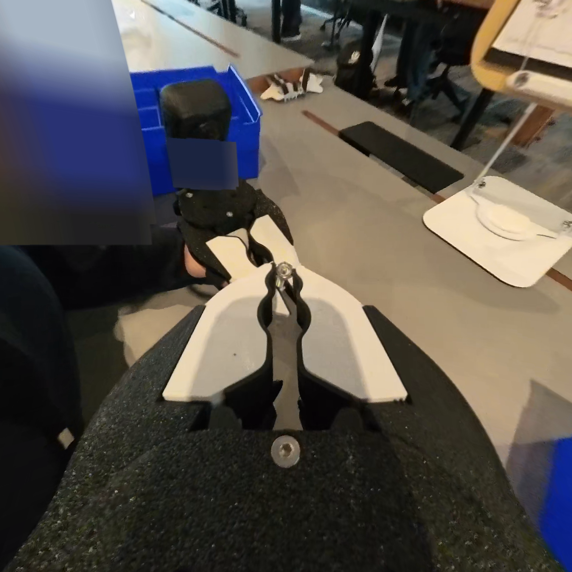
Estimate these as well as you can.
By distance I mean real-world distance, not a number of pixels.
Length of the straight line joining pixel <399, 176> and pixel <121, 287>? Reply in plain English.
Roughly 0.488 m.
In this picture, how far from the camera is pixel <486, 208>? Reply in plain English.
Approximately 0.388 m.
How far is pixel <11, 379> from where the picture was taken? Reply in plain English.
Approximately 0.147 m.
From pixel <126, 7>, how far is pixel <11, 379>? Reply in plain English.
1.484 m or so.
